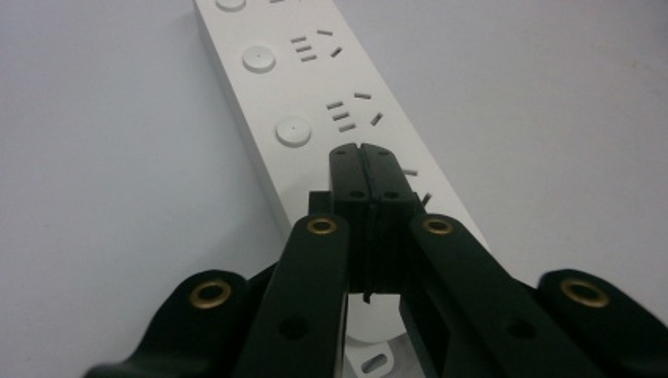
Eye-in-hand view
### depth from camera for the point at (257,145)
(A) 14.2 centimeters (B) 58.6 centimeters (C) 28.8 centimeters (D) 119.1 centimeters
(A) 14.2 centimeters

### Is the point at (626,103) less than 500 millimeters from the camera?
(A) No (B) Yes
(B) Yes

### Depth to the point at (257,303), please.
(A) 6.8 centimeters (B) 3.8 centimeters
(A) 6.8 centimeters

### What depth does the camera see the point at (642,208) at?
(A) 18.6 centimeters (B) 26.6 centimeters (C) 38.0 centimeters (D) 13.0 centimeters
(A) 18.6 centimeters

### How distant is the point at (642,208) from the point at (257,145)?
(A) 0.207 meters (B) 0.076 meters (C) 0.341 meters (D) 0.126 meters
(A) 0.207 meters

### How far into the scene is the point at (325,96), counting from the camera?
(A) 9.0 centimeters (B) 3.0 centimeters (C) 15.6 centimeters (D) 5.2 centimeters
(C) 15.6 centimeters

